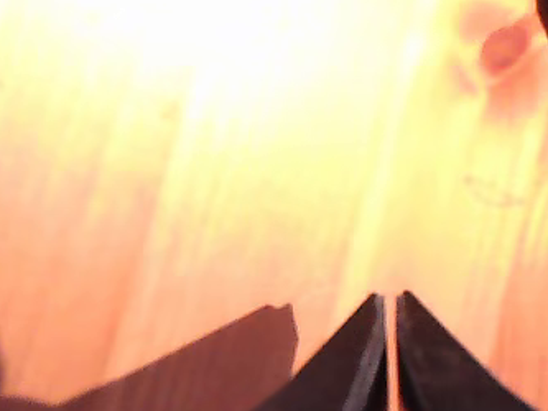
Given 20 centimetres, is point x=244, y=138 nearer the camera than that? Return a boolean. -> True
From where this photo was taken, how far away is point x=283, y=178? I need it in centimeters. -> 17.1 centimetres
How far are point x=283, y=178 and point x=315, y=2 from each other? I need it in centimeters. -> 4.1 centimetres
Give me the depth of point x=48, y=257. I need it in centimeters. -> 15.8 centimetres
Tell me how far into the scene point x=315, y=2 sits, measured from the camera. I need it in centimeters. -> 17.0 centimetres
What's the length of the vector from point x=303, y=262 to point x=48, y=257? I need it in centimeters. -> 5.4 centimetres
